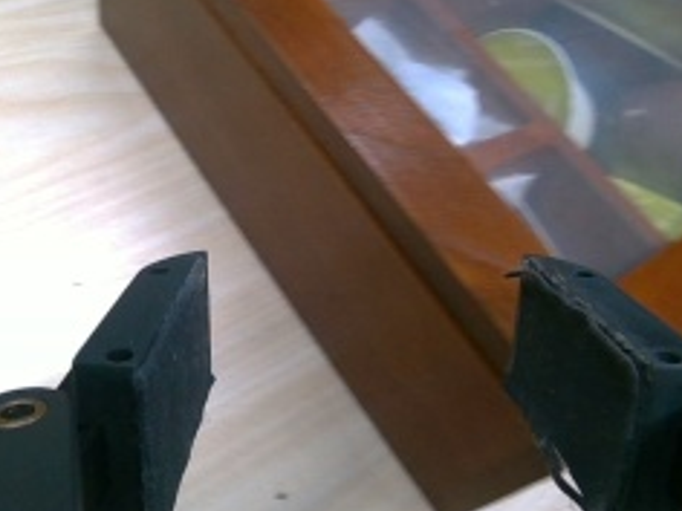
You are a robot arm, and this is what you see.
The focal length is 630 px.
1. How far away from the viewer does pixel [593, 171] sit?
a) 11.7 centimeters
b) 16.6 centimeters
b) 16.6 centimeters
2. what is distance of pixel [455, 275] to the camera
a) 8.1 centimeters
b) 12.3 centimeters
b) 12.3 centimeters
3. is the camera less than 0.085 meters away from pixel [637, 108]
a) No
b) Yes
a) No
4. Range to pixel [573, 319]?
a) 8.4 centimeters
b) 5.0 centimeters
a) 8.4 centimeters
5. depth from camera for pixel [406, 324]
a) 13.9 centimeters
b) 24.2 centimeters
a) 13.9 centimeters
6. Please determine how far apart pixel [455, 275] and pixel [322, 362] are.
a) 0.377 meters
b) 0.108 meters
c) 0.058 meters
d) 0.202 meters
c) 0.058 meters
